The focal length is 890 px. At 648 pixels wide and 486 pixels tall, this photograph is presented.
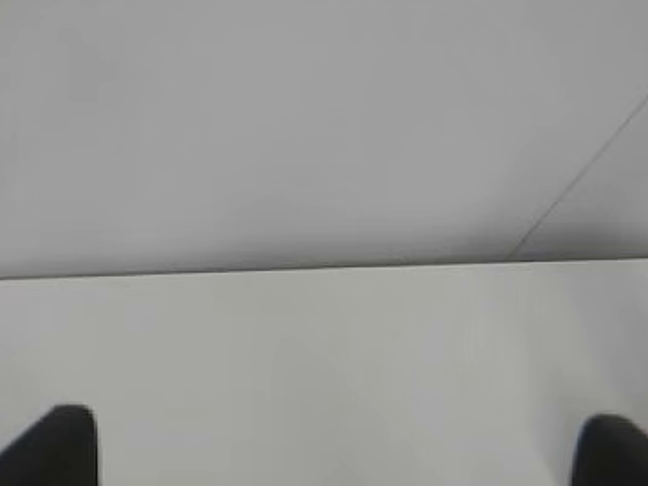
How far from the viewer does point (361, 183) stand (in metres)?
0.516

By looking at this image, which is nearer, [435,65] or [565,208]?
[435,65]

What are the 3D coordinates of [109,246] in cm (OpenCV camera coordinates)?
(-11.5, 0.2, 47.7)

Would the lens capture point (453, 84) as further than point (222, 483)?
Yes

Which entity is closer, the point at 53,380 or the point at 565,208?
the point at 53,380

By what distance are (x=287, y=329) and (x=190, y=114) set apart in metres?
0.150

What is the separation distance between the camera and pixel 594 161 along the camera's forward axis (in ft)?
1.948

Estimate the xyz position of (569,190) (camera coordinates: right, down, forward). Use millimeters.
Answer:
(170, -36, 613)

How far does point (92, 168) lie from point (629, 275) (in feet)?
1.445

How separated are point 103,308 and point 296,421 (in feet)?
0.384

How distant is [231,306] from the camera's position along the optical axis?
0.503 metres

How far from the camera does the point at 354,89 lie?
0.443 metres

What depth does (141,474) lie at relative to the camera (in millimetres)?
414

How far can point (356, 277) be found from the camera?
0.560 metres

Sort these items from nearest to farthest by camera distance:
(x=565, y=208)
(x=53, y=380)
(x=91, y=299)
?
(x=53, y=380), (x=91, y=299), (x=565, y=208)

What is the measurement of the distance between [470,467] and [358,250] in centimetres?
15.6

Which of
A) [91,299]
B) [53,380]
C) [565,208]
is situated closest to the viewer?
[53,380]

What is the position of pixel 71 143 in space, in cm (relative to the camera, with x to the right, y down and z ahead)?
(-11.5, -4.5, 40.3)

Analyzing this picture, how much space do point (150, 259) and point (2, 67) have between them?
0.170 m

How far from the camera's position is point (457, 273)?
605mm

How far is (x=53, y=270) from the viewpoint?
1.560 ft

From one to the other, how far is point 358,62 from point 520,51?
0.097 metres

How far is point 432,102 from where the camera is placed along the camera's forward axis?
47.5 centimetres
